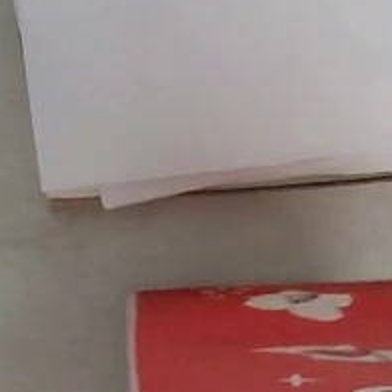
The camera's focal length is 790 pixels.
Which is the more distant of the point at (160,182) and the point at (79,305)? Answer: The point at (79,305)
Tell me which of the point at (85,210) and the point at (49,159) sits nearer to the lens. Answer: The point at (49,159)
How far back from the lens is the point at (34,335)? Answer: Approx. 0.331 meters
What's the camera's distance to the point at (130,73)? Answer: Approx. 0.286 meters
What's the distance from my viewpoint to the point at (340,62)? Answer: Approx. 0.300 meters
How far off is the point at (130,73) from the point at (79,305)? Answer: Approx. 0.106 meters
